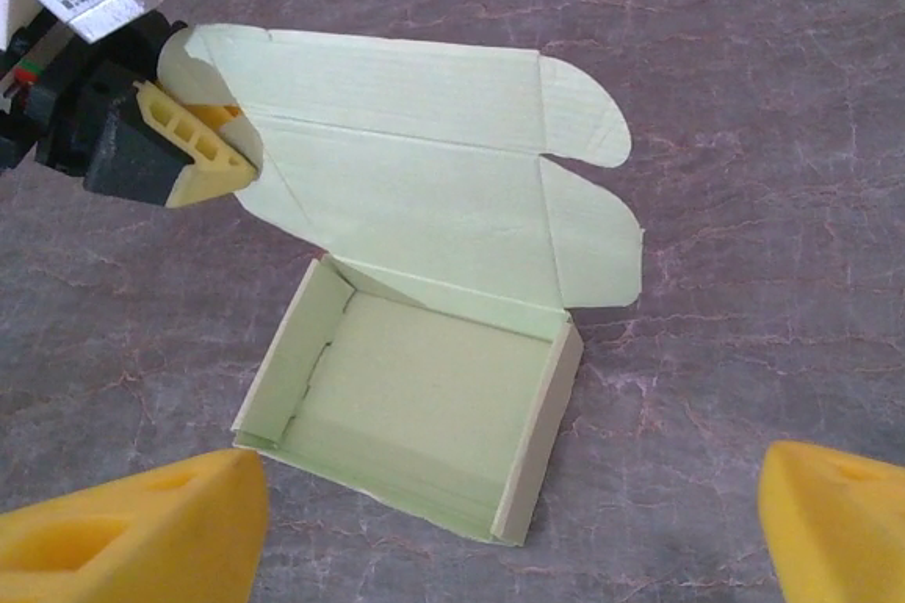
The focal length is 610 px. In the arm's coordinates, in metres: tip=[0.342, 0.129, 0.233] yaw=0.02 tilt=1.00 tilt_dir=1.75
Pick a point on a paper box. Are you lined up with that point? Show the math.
Paper box: pixel (415, 376)
Going straight down, the gripper lands at: (622, 555)
Error right in the picture ≈ -0.105 m
Error up in the picture ≈ 0.089 m
Picture right, in the arm's axes = (cos(yaw), sin(yaw)) = (cos(0.02), sin(0.02)) = (1.000, 0.020)
Picture up, in the arm's axes = (-sin(yaw), cos(yaw)) = (-0.020, 1.000)
Move = error right × picture right + error up × picture up = -0.105 × (1.000, 0.020) + 0.089 × (-0.020, 1.000) = (-0.107, 0.087) m
Goal = tip + move = (0.342, 0.129) + (-0.107, 0.087) = (0.235, 0.216) m
Distance to move = √((-0.107)² + 0.087²) = 0.138 m
Lined up (within 0.02 m)? 0.138 ≥ 0.02, so no
